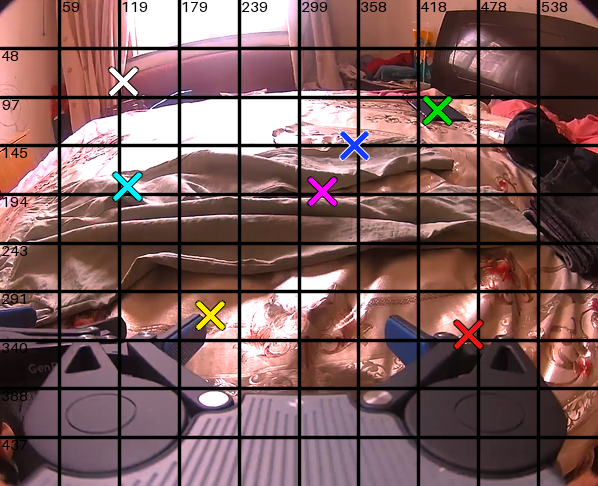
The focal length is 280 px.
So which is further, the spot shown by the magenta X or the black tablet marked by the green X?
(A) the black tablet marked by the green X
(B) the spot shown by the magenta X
(A) the black tablet marked by the green X
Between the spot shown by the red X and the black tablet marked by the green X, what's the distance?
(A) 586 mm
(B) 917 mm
(B) 917 mm
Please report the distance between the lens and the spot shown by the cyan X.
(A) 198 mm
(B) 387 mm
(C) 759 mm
(B) 387 mm
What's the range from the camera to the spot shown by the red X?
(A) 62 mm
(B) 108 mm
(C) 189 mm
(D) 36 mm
(C) 189 mm
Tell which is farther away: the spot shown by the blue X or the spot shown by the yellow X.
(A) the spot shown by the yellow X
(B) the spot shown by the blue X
(B) the spot shown by the blue X
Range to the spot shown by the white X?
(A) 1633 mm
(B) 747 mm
(A) 1633 mm
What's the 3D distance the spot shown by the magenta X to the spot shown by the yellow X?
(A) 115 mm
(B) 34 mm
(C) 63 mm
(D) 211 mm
(D) 211 mm
